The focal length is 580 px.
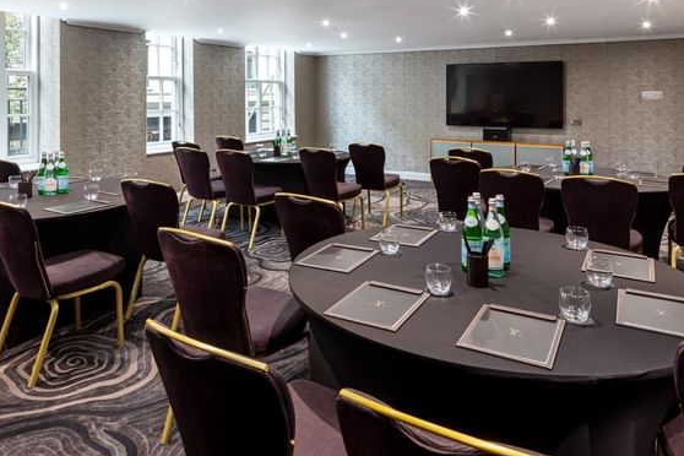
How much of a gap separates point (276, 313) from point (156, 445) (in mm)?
746

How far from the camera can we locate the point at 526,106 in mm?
9780

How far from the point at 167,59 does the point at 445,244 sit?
7.24 meters

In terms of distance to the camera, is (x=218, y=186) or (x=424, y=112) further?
(x=424, y=112)

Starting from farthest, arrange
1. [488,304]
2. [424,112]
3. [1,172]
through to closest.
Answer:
[424,112] > [1,172] > [488,304]

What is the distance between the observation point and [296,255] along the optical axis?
3035mm

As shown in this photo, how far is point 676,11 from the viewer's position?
252 inches

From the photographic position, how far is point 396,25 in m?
7.43

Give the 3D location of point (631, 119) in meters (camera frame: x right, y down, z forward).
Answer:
(4.48, -1.68, 9.05)

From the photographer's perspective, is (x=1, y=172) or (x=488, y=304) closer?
(x=488, y=304)

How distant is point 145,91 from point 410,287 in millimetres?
6768

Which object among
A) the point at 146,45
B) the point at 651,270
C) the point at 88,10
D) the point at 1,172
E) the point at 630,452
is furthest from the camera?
the point at 146,45

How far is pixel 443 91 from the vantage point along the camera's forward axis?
10.6m

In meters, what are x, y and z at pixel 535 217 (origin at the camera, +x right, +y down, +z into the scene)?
(1.35, -0.08, 4.11)

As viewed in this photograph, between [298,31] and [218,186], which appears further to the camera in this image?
[298,31]

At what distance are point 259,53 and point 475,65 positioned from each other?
388 cm

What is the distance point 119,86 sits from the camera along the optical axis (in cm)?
736

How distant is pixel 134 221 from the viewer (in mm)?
3576

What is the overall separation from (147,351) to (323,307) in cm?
192

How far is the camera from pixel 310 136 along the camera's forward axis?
1181cm

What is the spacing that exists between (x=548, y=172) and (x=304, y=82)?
725cm

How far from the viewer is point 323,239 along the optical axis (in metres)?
2.85

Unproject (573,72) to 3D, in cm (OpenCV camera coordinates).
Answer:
(372, -251, 940)
